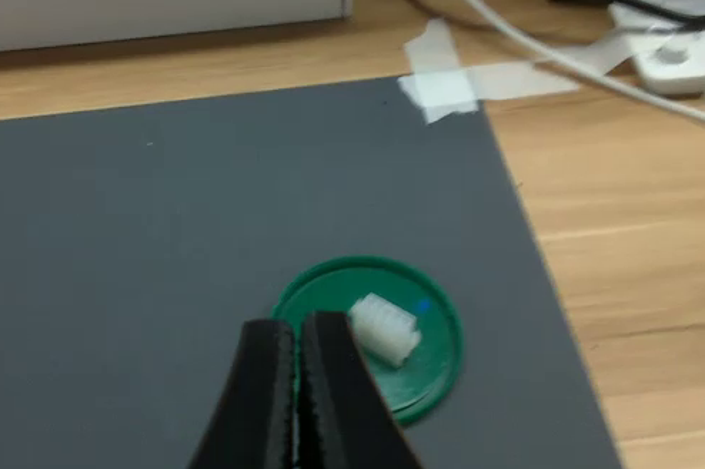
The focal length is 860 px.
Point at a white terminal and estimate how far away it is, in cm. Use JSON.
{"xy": [383, 330], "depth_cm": 37.6}
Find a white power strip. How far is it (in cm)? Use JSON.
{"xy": [670, 53], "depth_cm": 49.5}
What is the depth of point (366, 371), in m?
0.15
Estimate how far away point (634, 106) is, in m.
0.48
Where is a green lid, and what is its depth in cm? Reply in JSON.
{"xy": [434, 351], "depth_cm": 37.7}
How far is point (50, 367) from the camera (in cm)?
39.6
